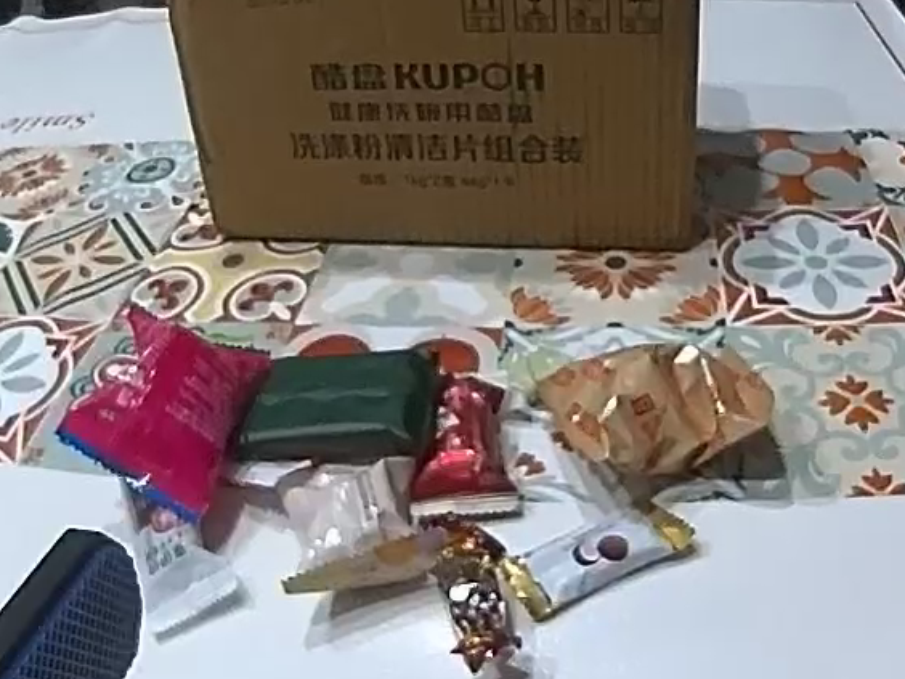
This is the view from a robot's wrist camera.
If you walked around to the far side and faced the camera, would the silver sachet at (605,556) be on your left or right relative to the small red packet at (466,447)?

left

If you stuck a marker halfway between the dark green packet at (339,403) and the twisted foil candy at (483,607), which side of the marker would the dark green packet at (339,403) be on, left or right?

left

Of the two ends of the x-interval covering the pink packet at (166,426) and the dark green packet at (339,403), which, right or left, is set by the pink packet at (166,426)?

left

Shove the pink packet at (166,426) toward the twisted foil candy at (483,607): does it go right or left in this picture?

right

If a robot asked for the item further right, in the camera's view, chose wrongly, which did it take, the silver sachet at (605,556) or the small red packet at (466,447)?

the small red packet

